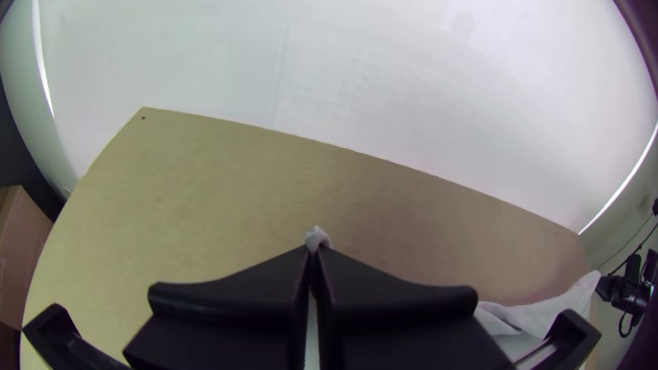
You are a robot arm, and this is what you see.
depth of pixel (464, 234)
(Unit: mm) 262 mm
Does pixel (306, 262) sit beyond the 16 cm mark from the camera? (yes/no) no
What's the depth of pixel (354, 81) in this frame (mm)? 254 mm
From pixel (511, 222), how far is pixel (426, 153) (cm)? 21.8 cm
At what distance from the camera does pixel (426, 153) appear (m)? 0.313 m
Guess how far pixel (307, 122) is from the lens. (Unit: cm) 30.0 cm
